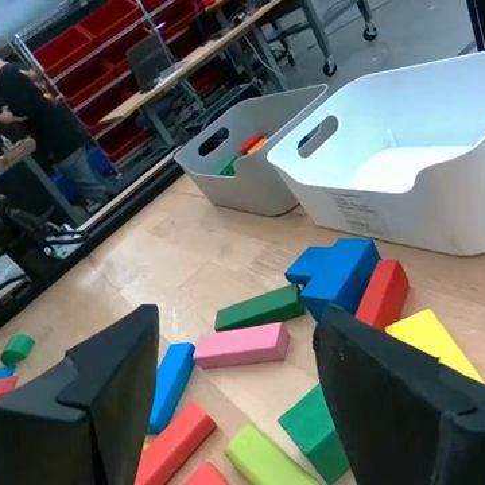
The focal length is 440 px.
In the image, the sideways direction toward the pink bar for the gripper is right.
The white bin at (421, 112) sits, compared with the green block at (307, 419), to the right in the photo.
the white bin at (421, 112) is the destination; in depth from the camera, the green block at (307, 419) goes farther
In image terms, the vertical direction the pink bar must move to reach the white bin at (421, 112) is up.
